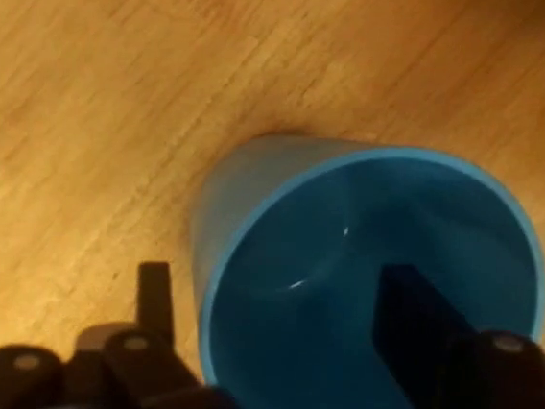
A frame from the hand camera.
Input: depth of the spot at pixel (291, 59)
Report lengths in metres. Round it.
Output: 0.22
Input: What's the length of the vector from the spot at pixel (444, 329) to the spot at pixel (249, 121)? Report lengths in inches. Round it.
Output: 4
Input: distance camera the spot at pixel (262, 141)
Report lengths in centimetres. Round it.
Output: 21
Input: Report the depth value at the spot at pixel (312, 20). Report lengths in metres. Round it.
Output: 0.22
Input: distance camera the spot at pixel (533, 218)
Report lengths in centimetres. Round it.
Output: 26
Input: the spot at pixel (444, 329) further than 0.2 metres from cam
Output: no
